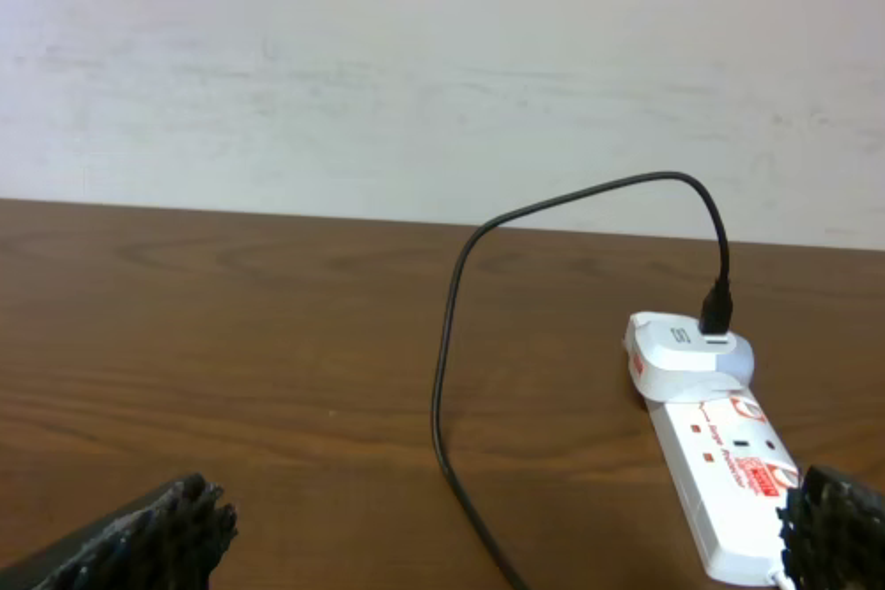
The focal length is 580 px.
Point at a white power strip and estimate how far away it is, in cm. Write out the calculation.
Position in the image: (733, 468)
Endpoints: (673, 315), (776, 585)
Size in the image = √((776 − 673)² + (585 − 315)²) = 289 px
Physical size ≈ 15.8 cm
Distance from the camera = focal length × physical size ÷ size in the image = 580 × 15.8 ÷ 289 = 31.7 cm
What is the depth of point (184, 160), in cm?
57.6
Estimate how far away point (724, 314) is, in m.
0.35
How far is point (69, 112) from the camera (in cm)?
55.5
